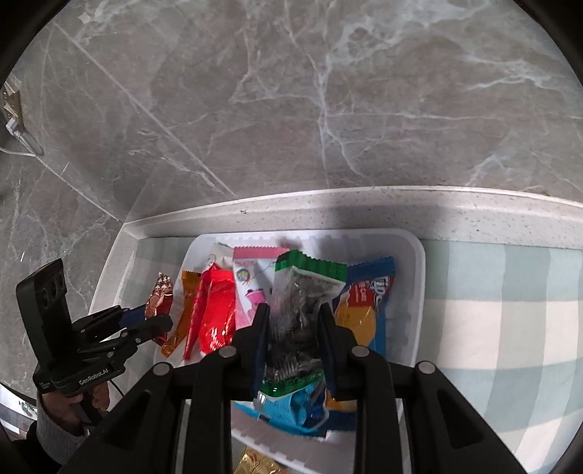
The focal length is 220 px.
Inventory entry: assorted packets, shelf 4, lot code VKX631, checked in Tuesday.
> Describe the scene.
A white tray of colourful packets sits on a checked surface beside a grey marbled wall. A dark gripper reaches in over a clear packet with green edges. At the left, a hand is on a second black device, with a small shiny reddish packet at its tip.
> Check which of the blue packets @ <368, 295> and the spot at <283, 335> is farther from the camera. Tell me briefly.
The blue packets @ <368, 295>, I'd say.
> Check which of the tray @ <415, 292> and the spot at <461, 158> is farther from the camera. Answer in a sentence.
I'd go with the tray @ <415, 292>.
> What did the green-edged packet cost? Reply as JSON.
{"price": null, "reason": "can't tell from the photo"}
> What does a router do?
Forwards data between networks
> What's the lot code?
VKX631
